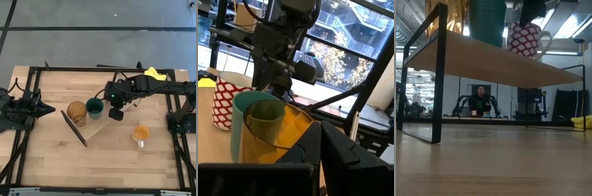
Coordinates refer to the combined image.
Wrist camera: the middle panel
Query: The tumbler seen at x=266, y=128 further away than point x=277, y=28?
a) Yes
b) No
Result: b)
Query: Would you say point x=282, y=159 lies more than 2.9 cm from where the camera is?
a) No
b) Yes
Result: b)
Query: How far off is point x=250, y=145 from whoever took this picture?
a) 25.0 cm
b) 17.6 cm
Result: b)
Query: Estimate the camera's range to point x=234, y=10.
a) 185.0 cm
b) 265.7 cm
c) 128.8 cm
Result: c)
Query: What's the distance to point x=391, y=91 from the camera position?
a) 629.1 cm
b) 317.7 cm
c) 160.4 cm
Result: b)
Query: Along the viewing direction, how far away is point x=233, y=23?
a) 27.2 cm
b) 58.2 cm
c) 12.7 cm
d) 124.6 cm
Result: d)
